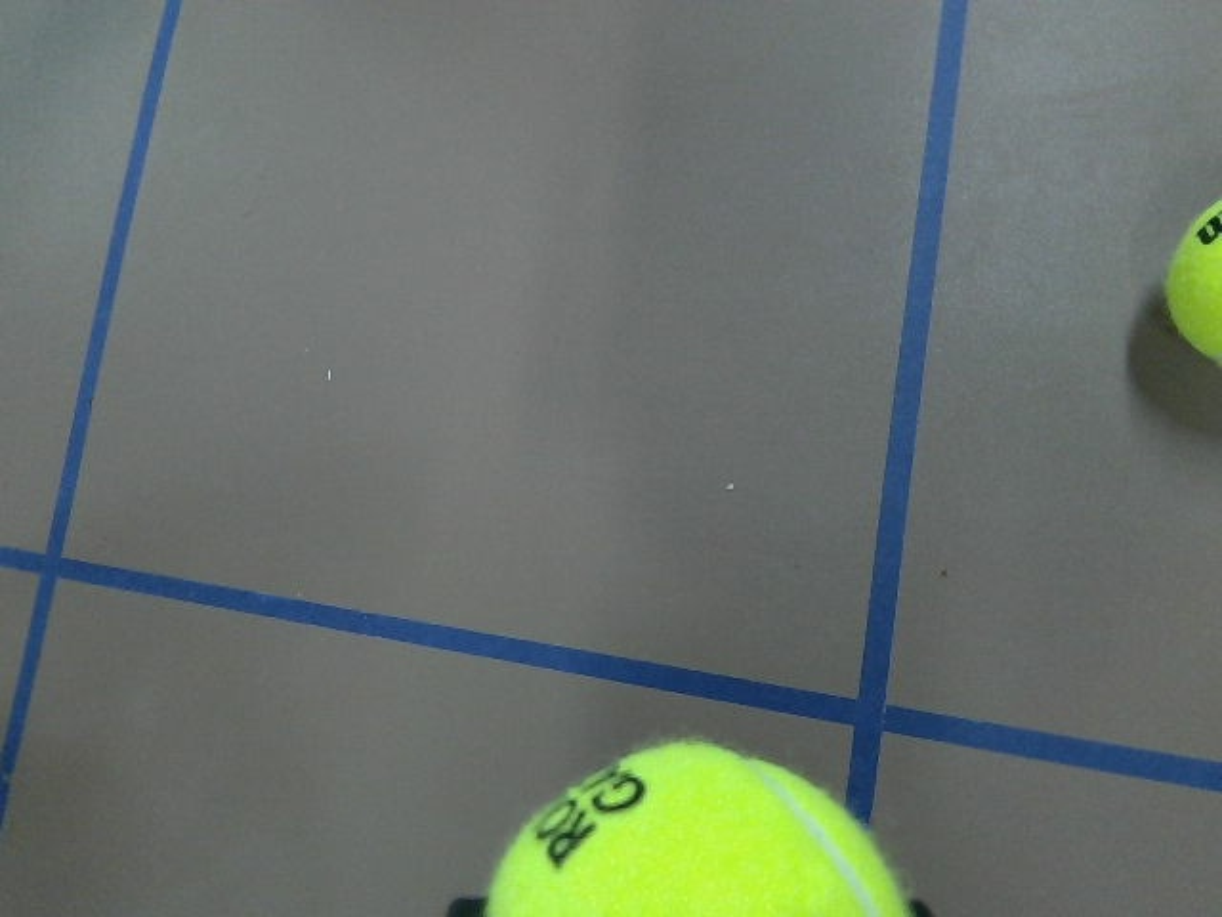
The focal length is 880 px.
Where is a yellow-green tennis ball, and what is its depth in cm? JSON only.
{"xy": [690, 830], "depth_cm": 12.4}
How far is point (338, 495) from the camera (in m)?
0.41
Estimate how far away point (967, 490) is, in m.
0.34
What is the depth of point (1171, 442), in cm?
32.7
